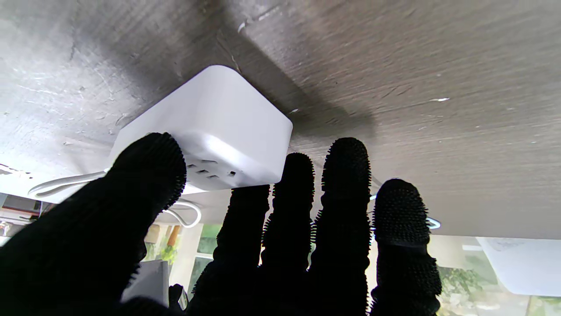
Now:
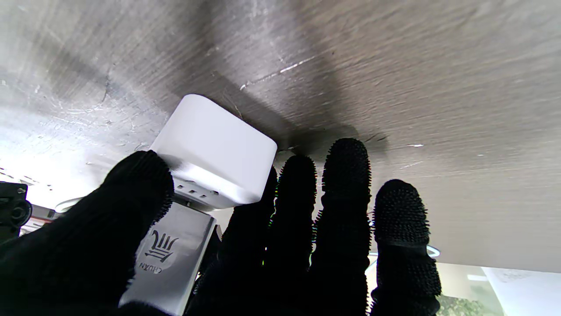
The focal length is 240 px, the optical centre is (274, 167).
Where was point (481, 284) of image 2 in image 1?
[476, 253]
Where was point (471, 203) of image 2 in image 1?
[484, 169]
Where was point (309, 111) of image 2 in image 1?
[321, 59]
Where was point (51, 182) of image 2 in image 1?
[30, 169]
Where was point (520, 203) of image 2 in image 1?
[537, 166]
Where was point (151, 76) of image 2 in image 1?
[126, 17]
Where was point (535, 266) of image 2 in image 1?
[530, 234]
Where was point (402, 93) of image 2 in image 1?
[438, 26]
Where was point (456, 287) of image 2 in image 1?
[450, 258]
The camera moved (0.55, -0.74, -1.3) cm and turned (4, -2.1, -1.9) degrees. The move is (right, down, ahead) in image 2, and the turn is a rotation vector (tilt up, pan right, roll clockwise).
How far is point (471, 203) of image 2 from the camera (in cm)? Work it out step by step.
Same point in image 1: (484, 169)
Lens distortion: small
With the camera's turn undone = (484, 169) rotated by (-4, 2.1, 1.9) degrees = (501, 194)
Disparity in x = 501 − 471 = 30 px
Pixels from centre = 501 − 274 = 227 px
Depth = (focal length × move right − pixels from centre × move ahead) / disparity = (240 × 0.55 − 227 × (-1.3)) / 30 = (132 − (-295.1)) / 30 = 427.1 / 30 = 14.2 cm
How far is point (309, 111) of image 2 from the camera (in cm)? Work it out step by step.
Same point in image 1: (321, 59)
Lens distortion: small
With the camera's turn undone = (321, 59) rotated by (-4, 2.1, 1.9) degrees = (332, 80)
Disparity in y = 80 − 111 = -31 px
Pixels from centre = 80 − 167 = -87 px
Depth = (focal length × move down − pixels from centre × move ahead) / disparity = (240 × (-0.74) − (-87) × (-1.3)) / (-31) = (-177.6 − 113.1) / (-31) = -290.7 / (-31) = 9.4 cm
